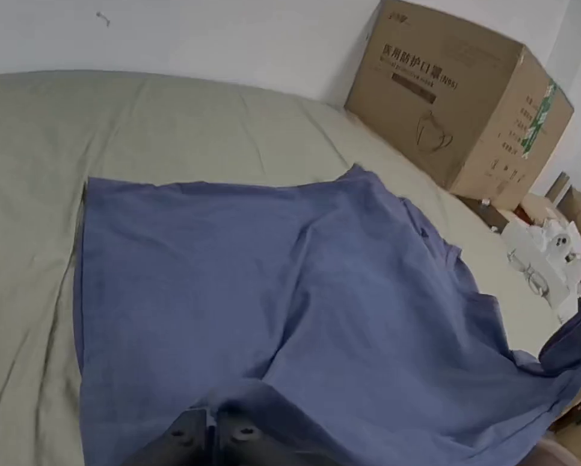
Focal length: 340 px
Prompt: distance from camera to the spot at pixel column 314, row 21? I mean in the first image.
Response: ~42.3 in

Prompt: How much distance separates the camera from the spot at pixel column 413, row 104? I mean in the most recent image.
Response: ~41.9 in

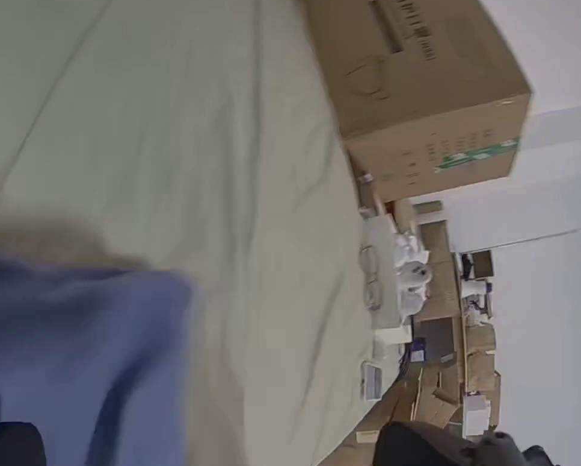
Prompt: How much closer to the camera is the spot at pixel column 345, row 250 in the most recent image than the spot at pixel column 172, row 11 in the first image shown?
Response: 11.7 in

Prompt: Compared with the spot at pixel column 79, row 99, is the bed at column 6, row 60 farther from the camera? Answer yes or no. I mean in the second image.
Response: no

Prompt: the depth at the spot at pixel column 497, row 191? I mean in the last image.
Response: ~107.3 in

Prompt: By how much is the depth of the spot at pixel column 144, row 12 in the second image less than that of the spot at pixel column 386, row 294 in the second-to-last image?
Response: 6.0 in

